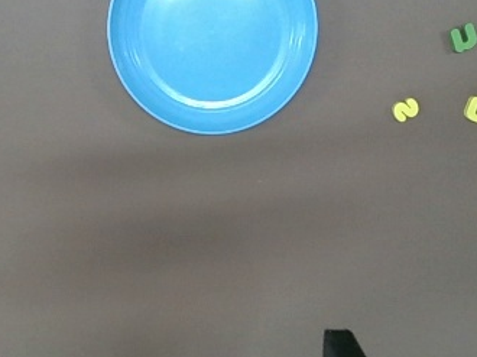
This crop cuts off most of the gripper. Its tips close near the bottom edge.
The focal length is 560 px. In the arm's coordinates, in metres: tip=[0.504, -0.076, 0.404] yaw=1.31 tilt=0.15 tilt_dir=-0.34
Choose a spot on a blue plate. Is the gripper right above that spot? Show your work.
Blue plate: at (211, 22)
Where the gripper would land: (189, 98)
Error right in the image ≈ 0.023 m
Error up in the image ≈ 0.072 m
Image right, in the arm's axes = (cos(yaw), sin(yaw)) = (cos(1.31), sin(1.31)) = (0.258, 0.966)
Image up, in the arm's axes = (-sin(yaw), cos(yaw)) = (-0.966, 0.258)
Move = error right * image right + error up * image up = 0.023 * (0.258, 0.966) + 0.072 * (-0.966, 0.258) = (-0.064, 0.041) m
New position = tip + move = (0.504, -0.076) + (-0.064, 0.041) = (0.440, -0.035) m
Distance to move = sqrt((-0.064)^2 + 0.041^2) = 0.076 m
Lined up (within 0.02 m)? 0.076 >= 0.02, so no
